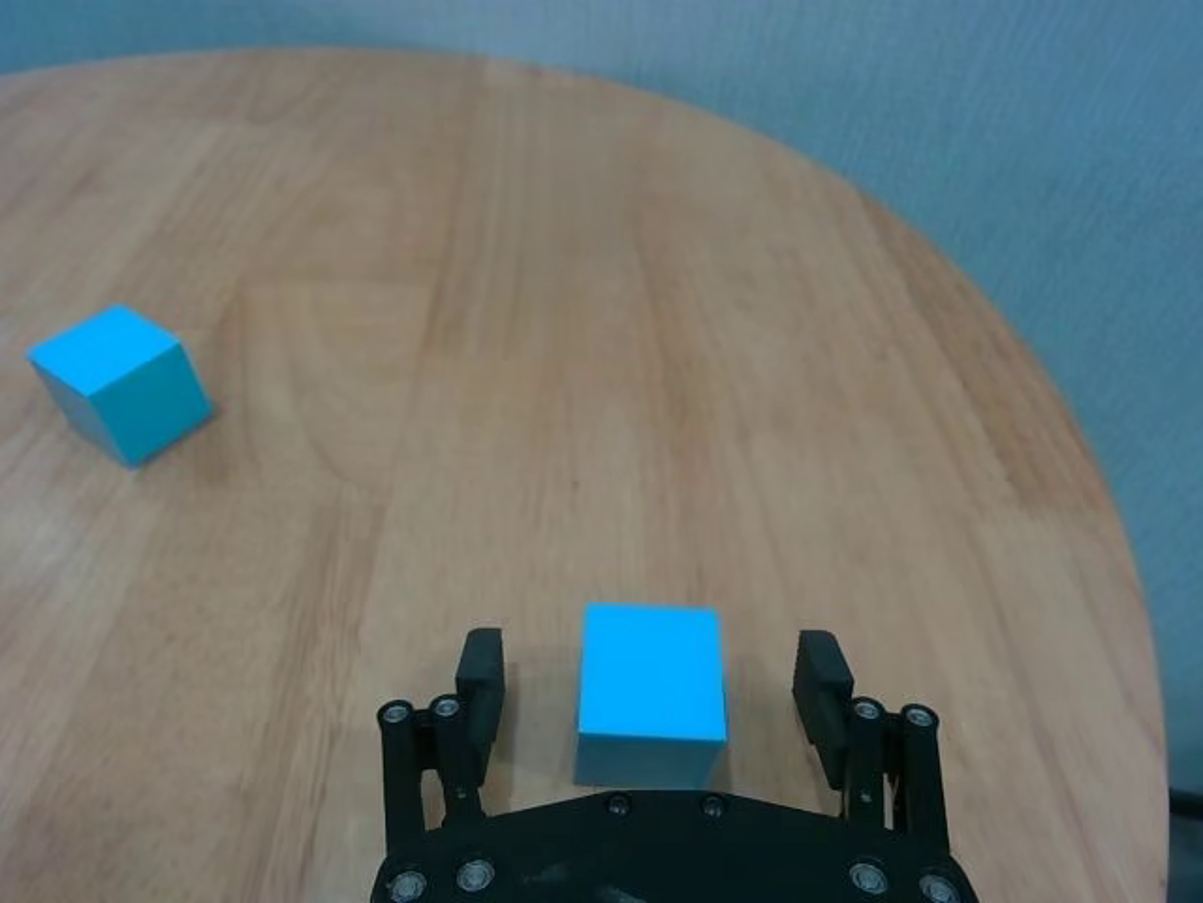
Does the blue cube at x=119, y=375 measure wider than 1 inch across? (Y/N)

Y

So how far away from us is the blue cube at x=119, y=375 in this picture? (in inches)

Approximately 8.1 inches

